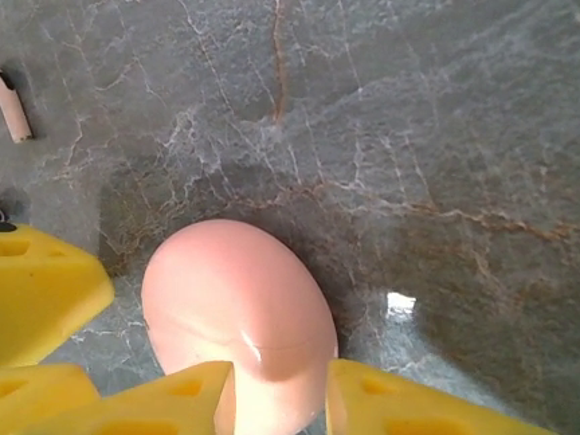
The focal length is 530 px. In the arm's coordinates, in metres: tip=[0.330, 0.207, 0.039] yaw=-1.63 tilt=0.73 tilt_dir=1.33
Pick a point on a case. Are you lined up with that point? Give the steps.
Case: pixel (240, 313)
Spot straight below the gripper: (294, 373)
Offset right in the picture ≈ -0.011 m
Offset up in the picture ≈ 0.009 m
Picture right, in the arm's axes = (cos(yaw), sin(yaw)) = (cos(-1.63), sin(-1.63)) = (-0.059, -0.998)
Picture up, in the arm's axes = (-sin(yaw), cos(yaw)) = (0.998, -0.059)
Move = offset right × picture right + offset up × picture up = -0.011 × (-0.059, -0.998) + 0.009 × (0.998, -0.059) = (0.010, 0.010) m
New position = tip + move = (0.330, 0.207) + (0.010, 0.010) = (0.340, 0.217) m
Distance to move = √(0.010² + 0.010²) = 0.014 m
Lined up (within 0.02 m)? 0.014 < 0.02, so yes
